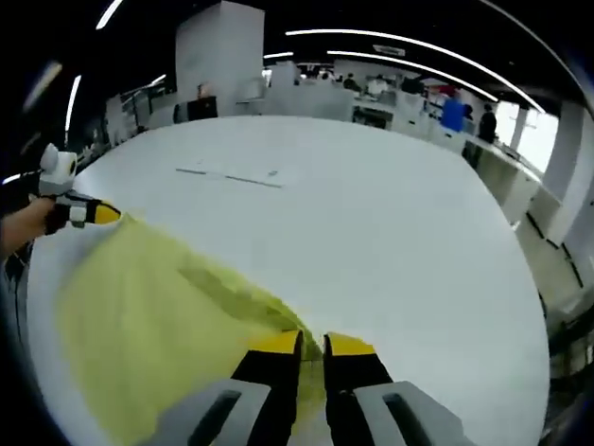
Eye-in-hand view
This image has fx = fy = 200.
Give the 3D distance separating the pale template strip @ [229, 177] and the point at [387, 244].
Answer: About 10.9 inches apart.
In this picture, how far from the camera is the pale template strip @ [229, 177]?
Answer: It's roughly 13.3 inches from the lens.
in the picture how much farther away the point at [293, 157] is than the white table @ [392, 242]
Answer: Approximately 7.6 inches.
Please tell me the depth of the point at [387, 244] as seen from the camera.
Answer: Roughly 8.0 inches from the viewpoint.
